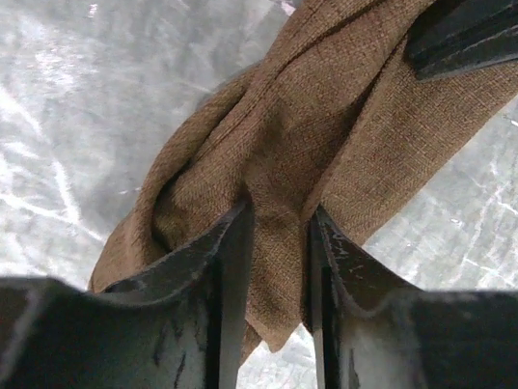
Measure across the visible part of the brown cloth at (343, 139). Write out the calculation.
Actual size: about 7.3 cm
Edges: (257, 64), (410, 197)
Apparent size = sqrt((410 - 257)^2 + (197 - 64)^2) = 203 px
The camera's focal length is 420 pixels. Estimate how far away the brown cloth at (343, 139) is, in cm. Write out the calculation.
Depth = focal length * actual size / apparent size = 420 * 7.3 / 203 = 15.1 cm
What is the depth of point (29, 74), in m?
0.134
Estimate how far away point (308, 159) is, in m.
0.144
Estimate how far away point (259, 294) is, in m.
0.161
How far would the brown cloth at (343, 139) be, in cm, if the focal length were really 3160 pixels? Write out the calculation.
Depth = focal length * actual size / apparent size = 3160 * 7.3 / 203 = 113.6 cm
